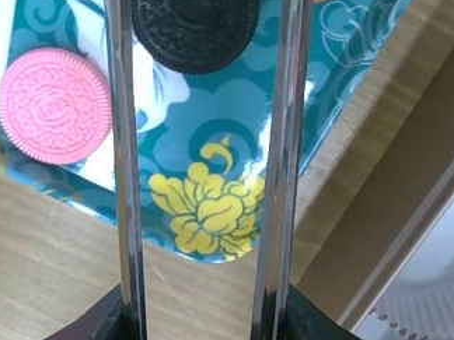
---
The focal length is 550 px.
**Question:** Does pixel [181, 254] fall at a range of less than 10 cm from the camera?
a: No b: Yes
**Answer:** a

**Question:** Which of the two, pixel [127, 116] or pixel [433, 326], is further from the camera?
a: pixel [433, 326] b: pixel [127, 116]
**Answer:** a

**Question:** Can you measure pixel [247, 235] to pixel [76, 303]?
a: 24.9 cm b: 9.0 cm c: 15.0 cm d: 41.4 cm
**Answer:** b

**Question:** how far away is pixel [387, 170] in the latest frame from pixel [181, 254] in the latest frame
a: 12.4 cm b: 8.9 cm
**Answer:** b

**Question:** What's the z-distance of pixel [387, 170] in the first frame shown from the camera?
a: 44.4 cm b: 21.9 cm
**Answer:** b

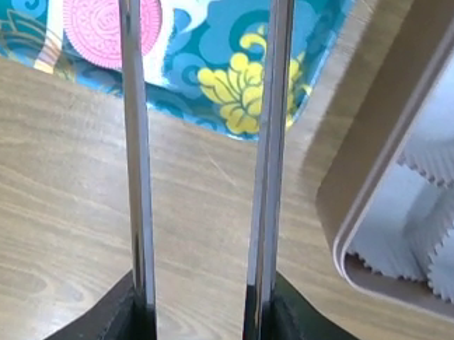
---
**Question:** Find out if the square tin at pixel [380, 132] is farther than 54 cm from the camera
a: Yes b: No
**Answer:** b

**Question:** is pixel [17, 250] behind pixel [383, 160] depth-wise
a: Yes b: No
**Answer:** a

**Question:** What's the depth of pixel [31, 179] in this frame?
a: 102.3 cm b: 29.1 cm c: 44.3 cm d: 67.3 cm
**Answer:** b

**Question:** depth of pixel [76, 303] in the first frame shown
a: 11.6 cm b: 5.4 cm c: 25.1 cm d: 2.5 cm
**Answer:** c

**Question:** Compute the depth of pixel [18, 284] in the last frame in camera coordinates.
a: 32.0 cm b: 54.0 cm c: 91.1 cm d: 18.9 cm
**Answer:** a

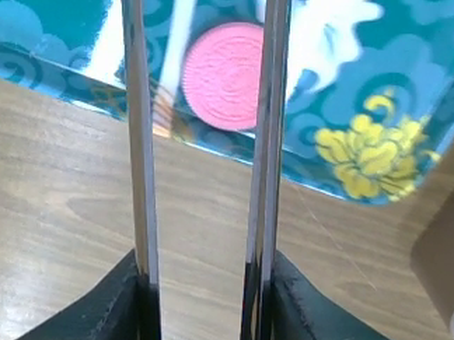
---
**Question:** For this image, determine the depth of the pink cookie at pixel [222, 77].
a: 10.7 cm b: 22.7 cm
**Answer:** b

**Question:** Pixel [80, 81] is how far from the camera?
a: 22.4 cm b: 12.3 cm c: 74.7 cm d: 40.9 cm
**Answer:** a

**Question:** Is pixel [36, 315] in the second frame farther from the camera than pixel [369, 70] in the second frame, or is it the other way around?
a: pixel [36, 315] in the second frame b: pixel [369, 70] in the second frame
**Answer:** a

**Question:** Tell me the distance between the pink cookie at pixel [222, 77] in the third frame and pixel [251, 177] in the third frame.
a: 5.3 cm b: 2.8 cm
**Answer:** a

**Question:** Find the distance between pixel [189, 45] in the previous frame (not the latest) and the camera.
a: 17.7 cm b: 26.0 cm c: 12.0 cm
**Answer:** b

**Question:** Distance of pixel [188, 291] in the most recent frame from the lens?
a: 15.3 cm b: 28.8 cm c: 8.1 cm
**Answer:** b

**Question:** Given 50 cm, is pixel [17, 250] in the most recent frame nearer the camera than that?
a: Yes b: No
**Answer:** a

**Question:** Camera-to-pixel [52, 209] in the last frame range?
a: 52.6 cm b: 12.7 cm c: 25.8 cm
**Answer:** c

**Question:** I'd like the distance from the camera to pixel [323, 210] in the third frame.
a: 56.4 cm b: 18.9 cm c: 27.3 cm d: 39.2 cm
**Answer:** c

